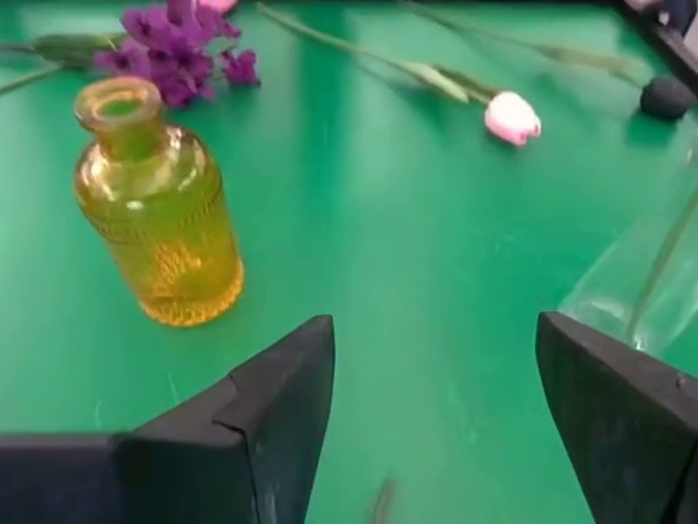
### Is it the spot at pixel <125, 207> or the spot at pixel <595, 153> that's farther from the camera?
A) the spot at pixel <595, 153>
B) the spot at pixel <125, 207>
A

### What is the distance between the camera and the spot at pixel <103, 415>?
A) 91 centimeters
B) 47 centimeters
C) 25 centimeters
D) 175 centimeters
C

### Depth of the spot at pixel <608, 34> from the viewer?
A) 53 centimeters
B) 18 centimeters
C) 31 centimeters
A

